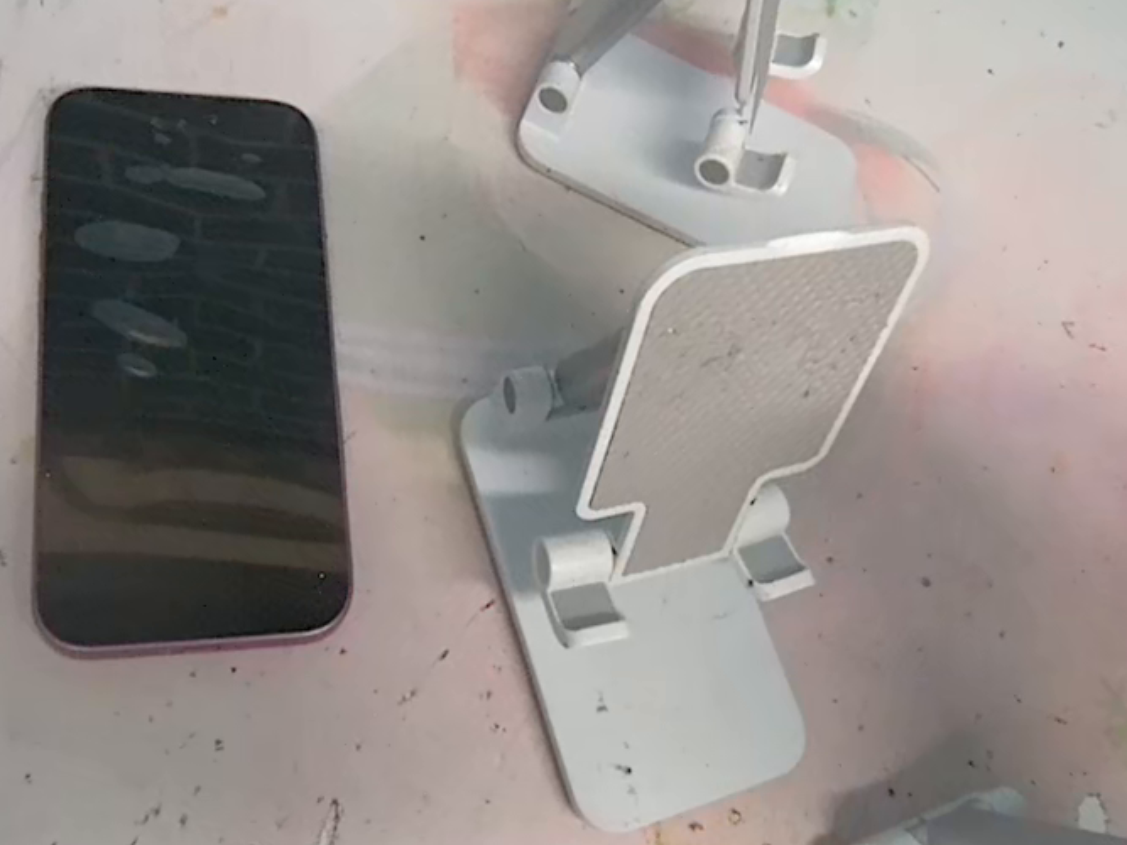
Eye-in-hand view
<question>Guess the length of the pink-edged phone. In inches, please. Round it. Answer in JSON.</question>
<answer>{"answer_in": 6}</answer>
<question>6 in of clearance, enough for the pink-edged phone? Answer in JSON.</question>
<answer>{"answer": true}</answer>
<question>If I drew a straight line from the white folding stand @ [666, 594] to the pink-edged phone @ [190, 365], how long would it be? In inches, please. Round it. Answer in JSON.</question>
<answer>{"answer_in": 5}</answer>
